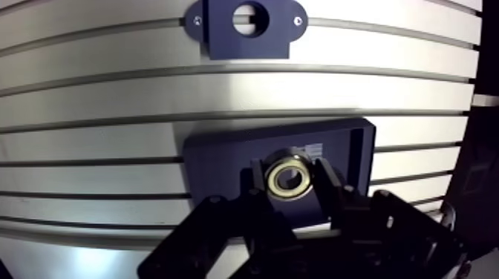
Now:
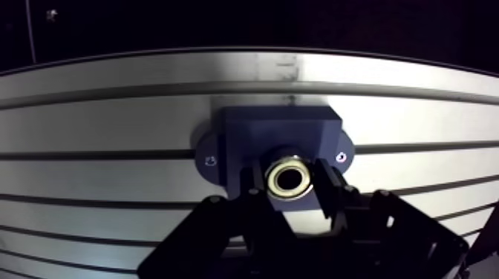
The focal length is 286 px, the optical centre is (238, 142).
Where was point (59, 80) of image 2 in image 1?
out of view
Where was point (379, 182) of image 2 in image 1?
[338, 55]
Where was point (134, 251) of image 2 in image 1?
[129, 130]
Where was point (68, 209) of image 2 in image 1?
[76, 89]
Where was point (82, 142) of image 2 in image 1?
[102, 19]
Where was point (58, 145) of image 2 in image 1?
[81, 26]
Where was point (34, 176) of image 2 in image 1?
[53, 59]
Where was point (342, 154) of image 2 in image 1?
[298, 19]
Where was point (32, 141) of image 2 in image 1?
[59, 26]
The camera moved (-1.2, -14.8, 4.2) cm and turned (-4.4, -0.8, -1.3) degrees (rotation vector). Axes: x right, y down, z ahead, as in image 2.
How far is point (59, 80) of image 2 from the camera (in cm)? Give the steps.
Same point in image 1: out of view, so can't triangulate
Depth ≈ 17.3 cm
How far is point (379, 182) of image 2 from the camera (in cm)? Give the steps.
Same point in image 1: (338, 55)
Lens distortion: too large to triangulate
Depth ≈ 23.1 cm
